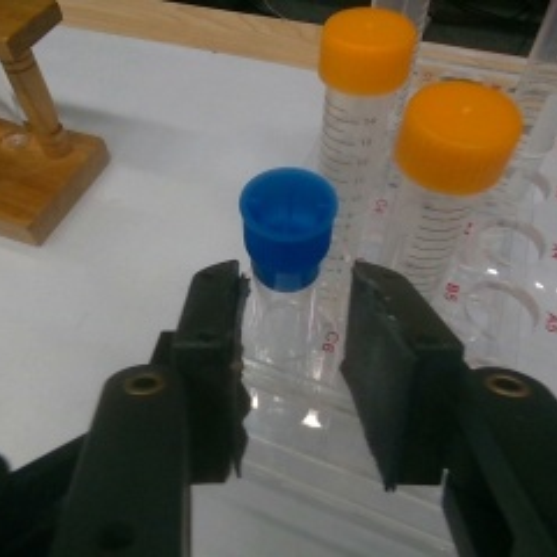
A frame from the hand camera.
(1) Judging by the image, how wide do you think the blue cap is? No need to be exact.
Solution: ~1 centimeter
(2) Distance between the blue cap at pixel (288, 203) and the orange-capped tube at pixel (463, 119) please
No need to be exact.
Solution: ~4 centimeters
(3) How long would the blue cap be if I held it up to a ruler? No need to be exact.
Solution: ~2 centimeters
